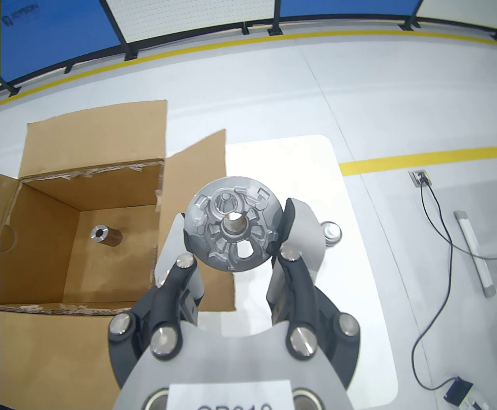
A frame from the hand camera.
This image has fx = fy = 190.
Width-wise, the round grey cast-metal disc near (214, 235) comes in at 5 cm.
